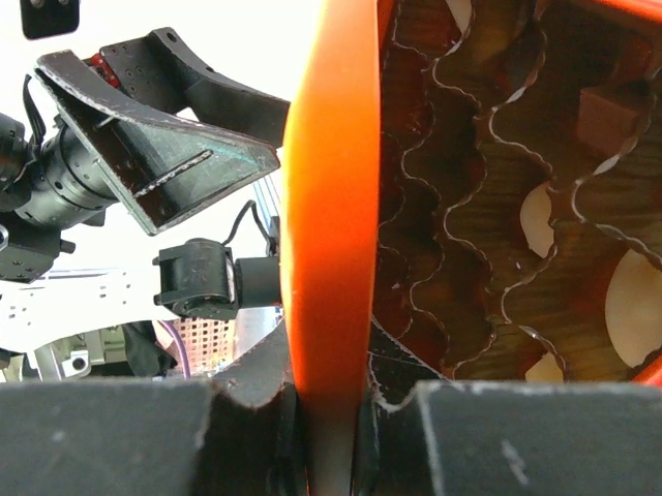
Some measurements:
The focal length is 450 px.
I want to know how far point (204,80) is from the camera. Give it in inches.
11.1 in
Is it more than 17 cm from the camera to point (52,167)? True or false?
True
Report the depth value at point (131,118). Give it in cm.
21.9 cm
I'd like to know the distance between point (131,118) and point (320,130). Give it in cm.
19.1 cm
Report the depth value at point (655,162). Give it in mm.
119 mm
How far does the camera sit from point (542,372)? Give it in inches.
6.8 in
